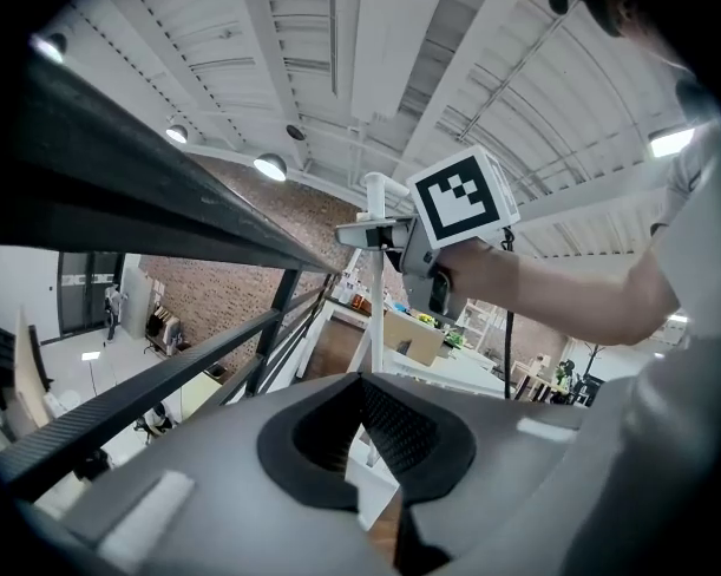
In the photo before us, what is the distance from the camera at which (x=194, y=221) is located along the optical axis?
0.106 metres

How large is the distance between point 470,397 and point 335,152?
12.626ft

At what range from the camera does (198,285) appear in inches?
127.82

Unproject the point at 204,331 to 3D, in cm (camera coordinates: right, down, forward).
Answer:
(-367.2, 102.7, 333.7)

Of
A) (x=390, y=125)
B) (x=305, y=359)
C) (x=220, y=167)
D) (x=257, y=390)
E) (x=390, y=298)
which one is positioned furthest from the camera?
(x=220, y=167)

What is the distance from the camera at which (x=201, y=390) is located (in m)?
1.778

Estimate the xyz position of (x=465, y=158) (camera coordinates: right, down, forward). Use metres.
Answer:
(0.078, -0.096, 0.104)

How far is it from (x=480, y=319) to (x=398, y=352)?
14.180ft

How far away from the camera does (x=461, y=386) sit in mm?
707

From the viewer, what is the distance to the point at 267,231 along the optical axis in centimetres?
22.6

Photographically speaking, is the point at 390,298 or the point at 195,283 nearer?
the point at 390,298

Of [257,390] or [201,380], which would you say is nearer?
[257,390]

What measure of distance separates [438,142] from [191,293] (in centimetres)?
555.0

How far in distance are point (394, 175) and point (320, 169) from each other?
6.262ft

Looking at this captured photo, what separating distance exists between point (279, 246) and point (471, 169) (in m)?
0.292

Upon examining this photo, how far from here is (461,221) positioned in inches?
4.78

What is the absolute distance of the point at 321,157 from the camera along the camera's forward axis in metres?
3.172

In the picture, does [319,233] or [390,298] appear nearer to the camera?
[390,298]

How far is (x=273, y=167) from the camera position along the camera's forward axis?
199.5 cm

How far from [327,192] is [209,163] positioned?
328.3 centimetres

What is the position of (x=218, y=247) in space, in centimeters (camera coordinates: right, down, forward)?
(-15.0, -4.3, 15.6)

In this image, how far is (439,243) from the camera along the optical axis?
0.136 metres

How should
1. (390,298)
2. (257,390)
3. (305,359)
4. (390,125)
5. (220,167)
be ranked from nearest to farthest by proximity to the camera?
(257,390)
(305,359)
(390,298)
(390,125)
(220,167)
